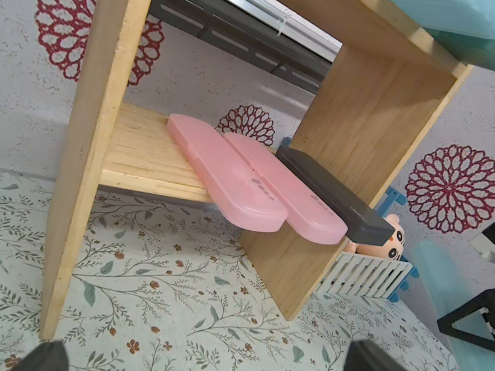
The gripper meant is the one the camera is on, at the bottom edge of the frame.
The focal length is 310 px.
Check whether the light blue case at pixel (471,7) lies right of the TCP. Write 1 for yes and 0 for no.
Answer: 1
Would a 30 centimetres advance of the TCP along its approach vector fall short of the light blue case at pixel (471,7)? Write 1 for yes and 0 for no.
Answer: 0
